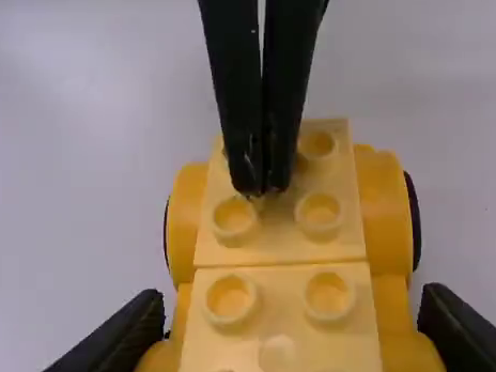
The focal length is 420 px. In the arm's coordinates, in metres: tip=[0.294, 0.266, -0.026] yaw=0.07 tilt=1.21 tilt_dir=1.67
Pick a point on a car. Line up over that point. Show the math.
Car: at (277, 307)
Going straight down, the gripper lands at: (297, 311)
Gap right in the image ≈ -0.002 m
Gap up in the image ≈ -0.009 m
Image right, in the arm's axes = (cos(yaw), sin(yaw)) = (cos(0.07), sin(0.07)) = (0.998, 0.070)
Image up, in the arm's axes = (-sin(yaw), cos(yaw)) = (-0.070, 0.998)
Move = gap right × image right + gap up × image up = -0.002 × (0.998, 0.070) + (-0.009) × (-0.070, 0.998) = (-0.001, -0.009) m
Target = tip + move = (0.294, 0.266) + (-0.001, -0.009) = (0.293, 0.257) m
Length of the move = √((-0.001)² + (-0.009)²) = 0.009 m
Lined up before moving (within 0.02 m)? 0.009 < 0.02, so yes
